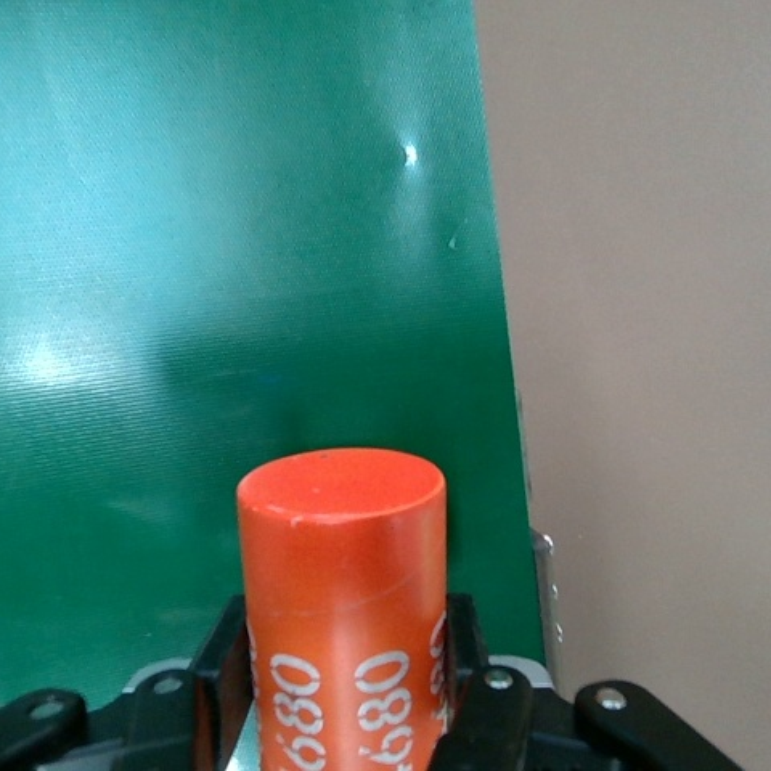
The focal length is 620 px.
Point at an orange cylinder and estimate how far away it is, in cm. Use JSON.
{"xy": [341, 564], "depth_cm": 11.7}
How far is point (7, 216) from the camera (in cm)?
15.4
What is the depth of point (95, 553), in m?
0.162
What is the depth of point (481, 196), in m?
0.171
